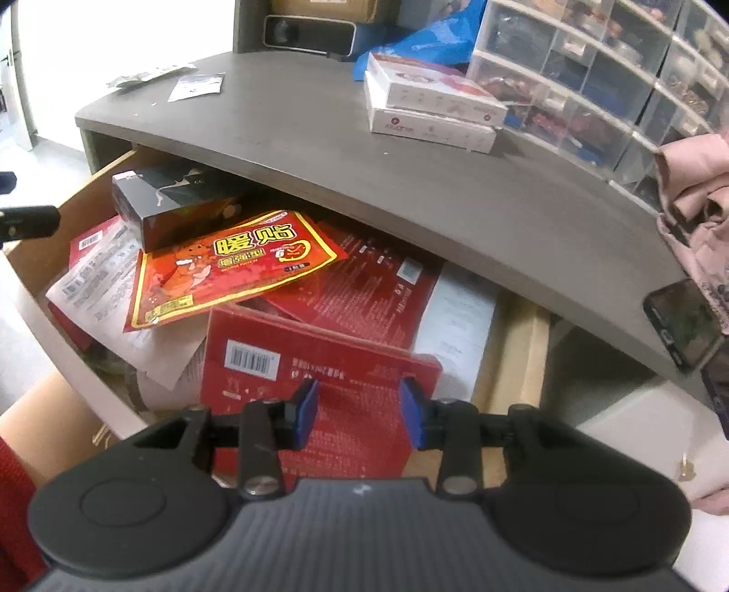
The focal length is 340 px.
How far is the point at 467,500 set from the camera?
0.052 metres

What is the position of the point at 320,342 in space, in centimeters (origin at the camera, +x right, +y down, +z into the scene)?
(-2.1, 1.7, 16.6)

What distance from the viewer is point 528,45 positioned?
0.940ft

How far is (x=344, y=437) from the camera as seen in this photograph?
6.86 inches

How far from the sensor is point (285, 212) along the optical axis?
0.271m

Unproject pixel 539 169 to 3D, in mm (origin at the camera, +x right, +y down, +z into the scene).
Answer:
(197, -153, 317)

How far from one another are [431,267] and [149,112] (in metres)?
0.354

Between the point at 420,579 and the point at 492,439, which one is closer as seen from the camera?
the point at 420,579

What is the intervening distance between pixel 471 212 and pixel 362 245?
0.086m

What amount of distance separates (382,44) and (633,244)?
559 mm

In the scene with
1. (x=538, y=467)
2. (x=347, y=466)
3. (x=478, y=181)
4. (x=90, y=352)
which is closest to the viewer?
(x=538, y=467)

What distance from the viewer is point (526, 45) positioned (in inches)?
11.34

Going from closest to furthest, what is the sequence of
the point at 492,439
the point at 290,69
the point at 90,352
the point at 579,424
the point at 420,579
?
the point at 420,579, the point at 492,439, the point at 90,352, the point at 579,424, the point at 290,69

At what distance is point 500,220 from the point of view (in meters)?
0.232

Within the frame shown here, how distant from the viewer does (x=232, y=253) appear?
223 millimetres

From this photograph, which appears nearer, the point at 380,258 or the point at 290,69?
the point at 380,258

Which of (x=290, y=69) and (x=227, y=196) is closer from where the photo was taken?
(x=227, y=196)

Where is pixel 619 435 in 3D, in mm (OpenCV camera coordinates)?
(287, 143, 277)

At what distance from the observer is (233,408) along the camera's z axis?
0.565ft

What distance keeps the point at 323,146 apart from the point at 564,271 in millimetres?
211

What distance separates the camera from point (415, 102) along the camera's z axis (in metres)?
0.270

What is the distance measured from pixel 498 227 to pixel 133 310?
0.831 feet

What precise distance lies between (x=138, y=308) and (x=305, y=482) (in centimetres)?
18.1
